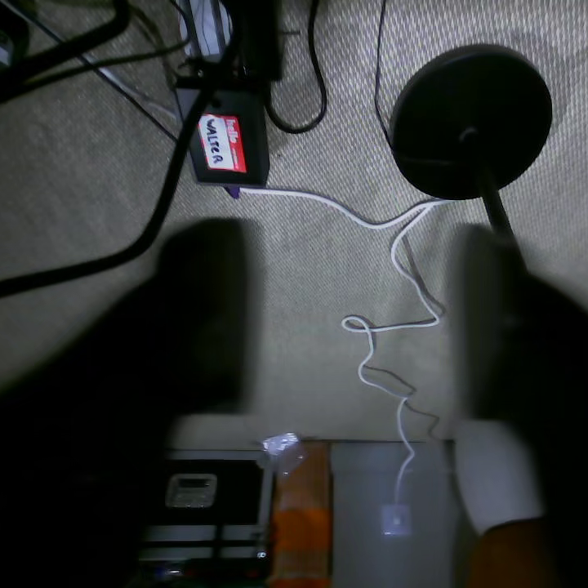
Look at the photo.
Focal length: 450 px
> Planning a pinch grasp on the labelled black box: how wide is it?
9.6 cm
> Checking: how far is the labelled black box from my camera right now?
58.1 cm
